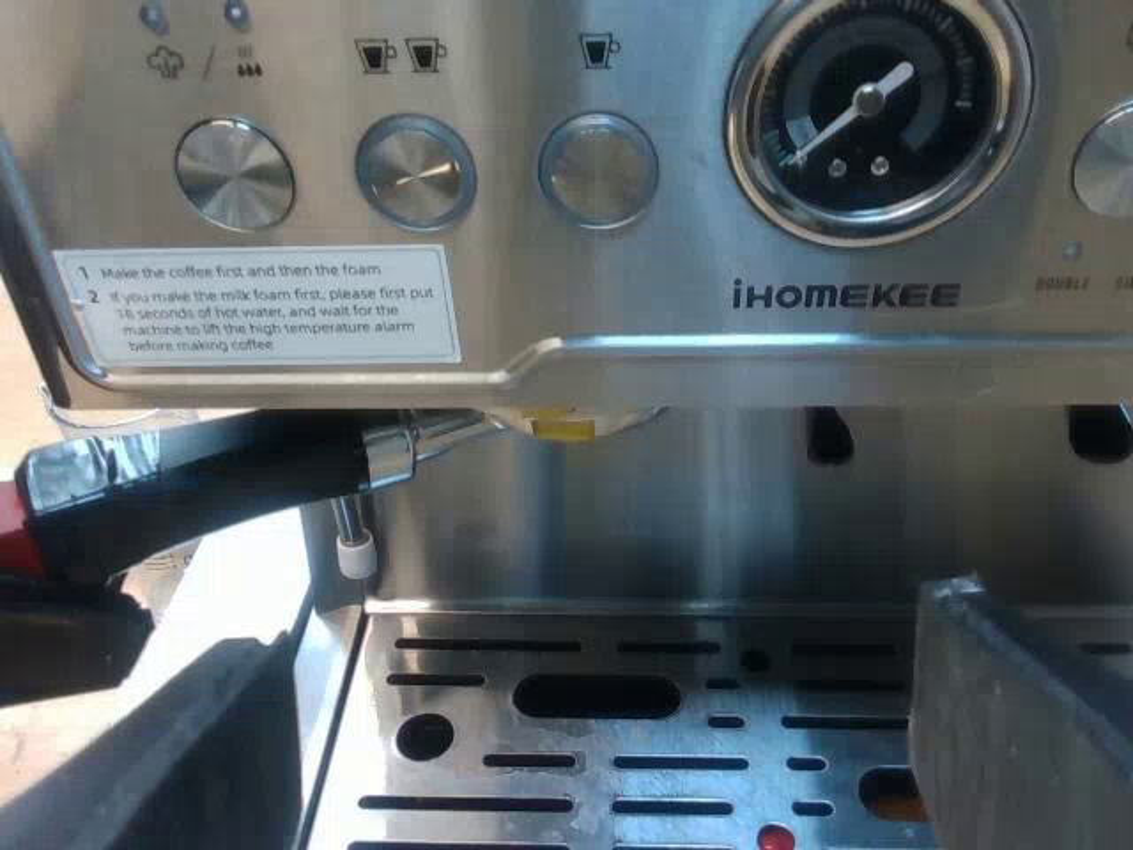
Work out how long the white instruction label located at (266, 307) is. Round it.
3 inches
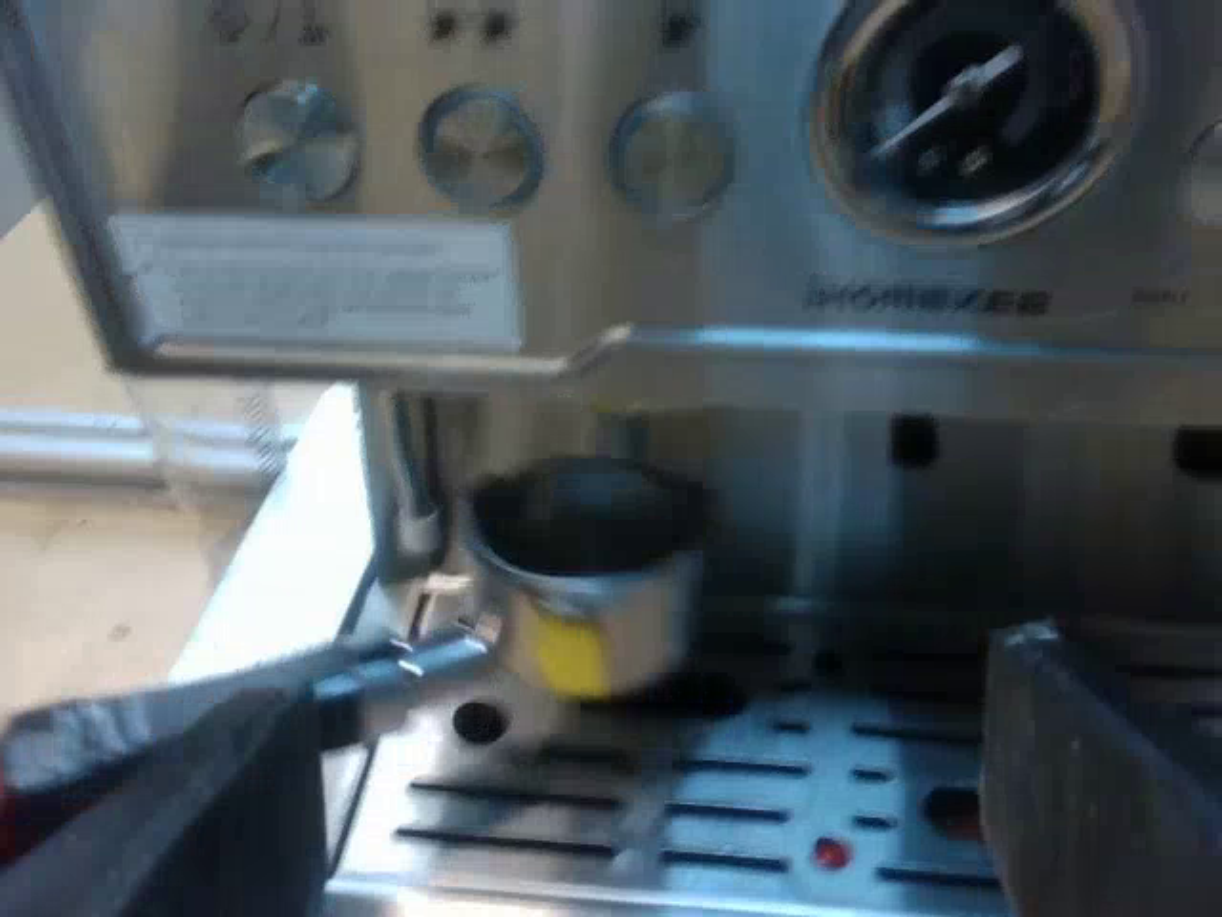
Work out how long the label plate located at (316, 277) is. Round it.
3 inches
